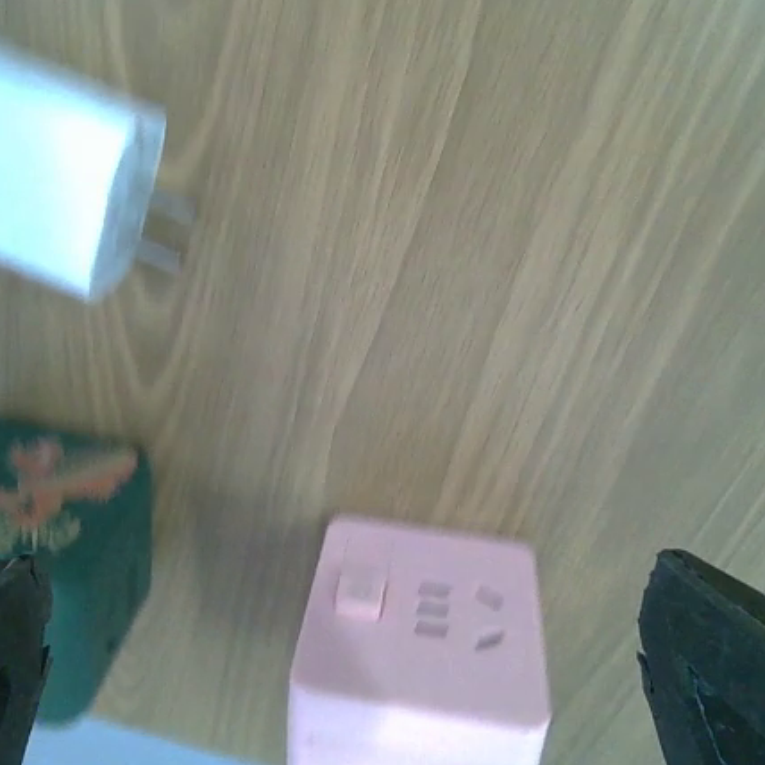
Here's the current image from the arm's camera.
Sorting detections by x descending, would the plug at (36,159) come before or after an object sitting exactly at the image centre?
After.
If the plug is struck on the side facing toward the pink socket block at (420,653), which way does it get knocked from the camera's view, left or right?
Left.
